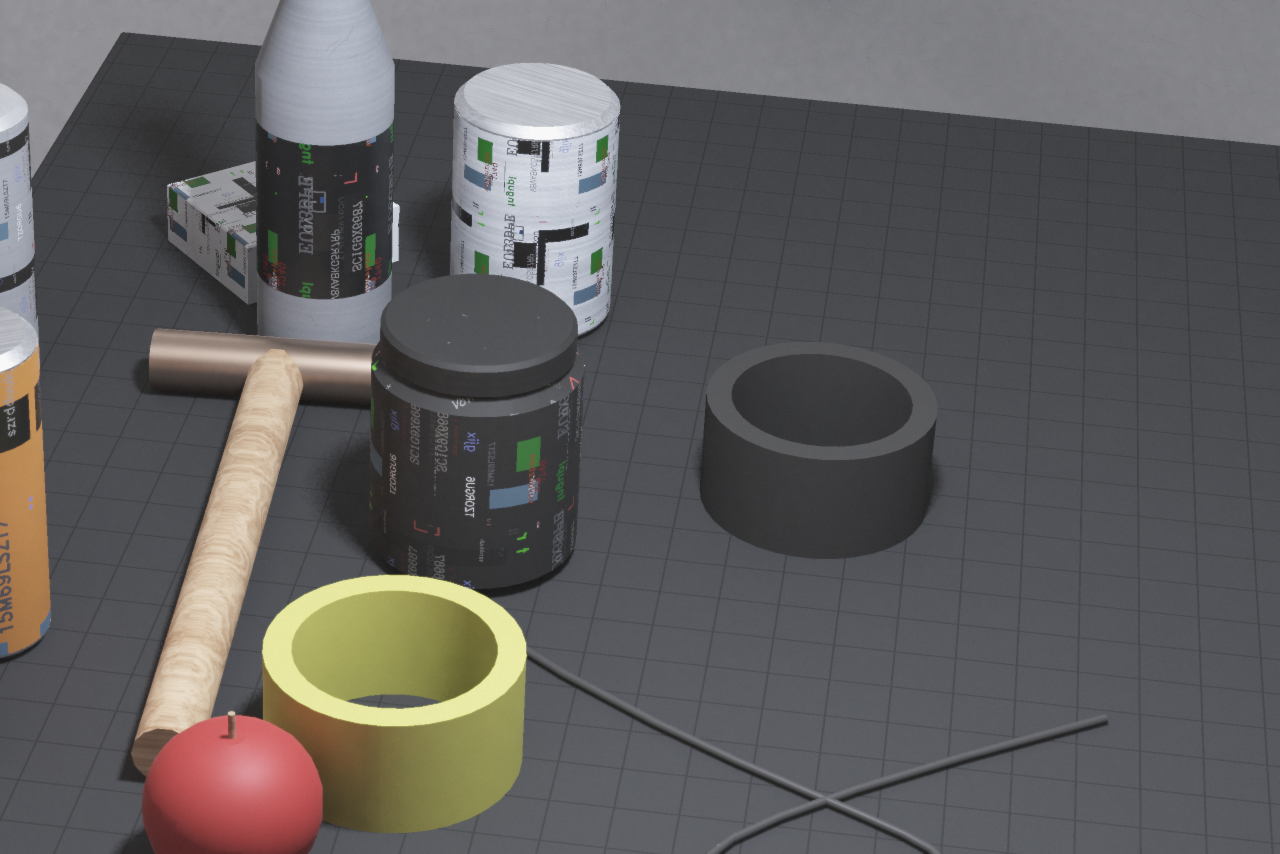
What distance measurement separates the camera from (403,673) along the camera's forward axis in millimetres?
1307

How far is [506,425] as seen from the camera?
132.8 cm

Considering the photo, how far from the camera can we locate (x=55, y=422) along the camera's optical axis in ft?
4.823

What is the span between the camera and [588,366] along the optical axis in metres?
1.534

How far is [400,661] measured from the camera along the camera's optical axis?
1304 mm

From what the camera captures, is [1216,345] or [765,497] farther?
[1216,345]

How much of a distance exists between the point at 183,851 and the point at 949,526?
0.401 m

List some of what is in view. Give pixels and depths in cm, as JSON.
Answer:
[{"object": "jar", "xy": [476, 431], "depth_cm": 132.7}]

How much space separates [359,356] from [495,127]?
0.117 m

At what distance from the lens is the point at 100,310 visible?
5.103 ft

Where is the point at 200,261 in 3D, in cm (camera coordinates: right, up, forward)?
(-20.5, 7.7, 159.3)

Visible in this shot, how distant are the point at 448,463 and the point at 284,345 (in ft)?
0.574

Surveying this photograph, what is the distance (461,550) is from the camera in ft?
4.450

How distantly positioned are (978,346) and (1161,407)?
3.62 inches

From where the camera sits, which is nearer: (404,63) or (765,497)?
(765,497)

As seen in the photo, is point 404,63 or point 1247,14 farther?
point 1247,14

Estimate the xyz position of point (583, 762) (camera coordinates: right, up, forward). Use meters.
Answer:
(-0.021, -0.126, 1.280)

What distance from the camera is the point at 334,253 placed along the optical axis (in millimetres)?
1482
